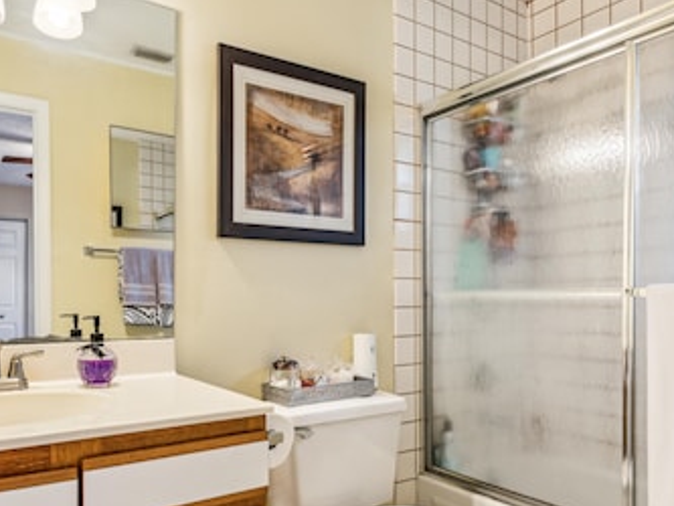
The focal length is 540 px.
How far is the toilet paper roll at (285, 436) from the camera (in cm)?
135.4
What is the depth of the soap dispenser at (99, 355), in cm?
134.0
